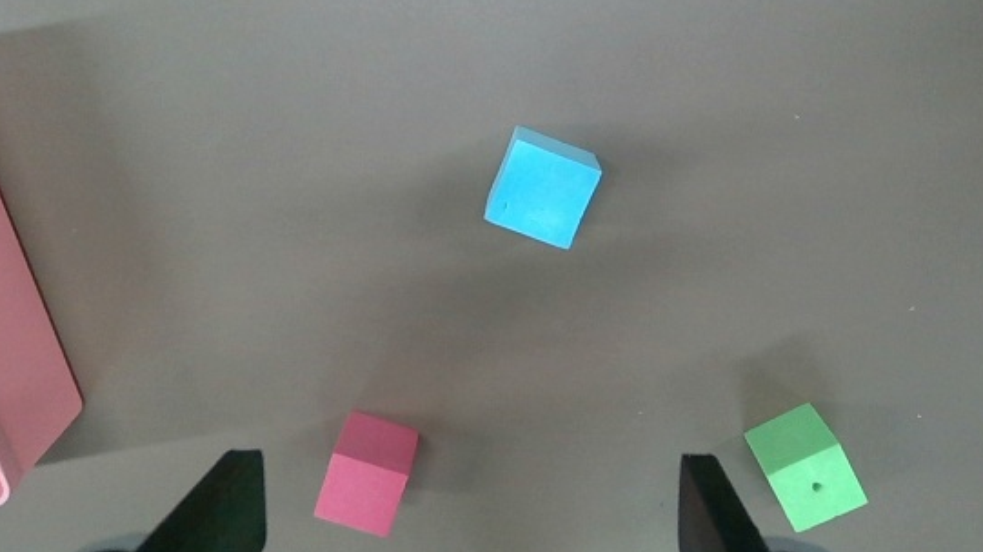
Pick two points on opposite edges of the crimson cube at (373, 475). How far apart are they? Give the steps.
Real span: about 6.0 cm
Edge pixels: (329, 461), (405, 485)
Span in the image = sqrt((405 - 329)^2 + (485 - 461)^2) = 80 px
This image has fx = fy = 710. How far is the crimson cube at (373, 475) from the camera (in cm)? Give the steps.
Distance from the camera = focal length * real span / span in the image = 710 * 6.0 / 80 = 53.2 cm
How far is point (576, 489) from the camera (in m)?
0.60
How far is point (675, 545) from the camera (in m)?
0.61
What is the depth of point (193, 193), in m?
0.53
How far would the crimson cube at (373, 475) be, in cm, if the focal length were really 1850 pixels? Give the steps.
Distance from the camera = focal length * real span / span in the image = 1850 * 6.0 / 80 = 138.8 cm
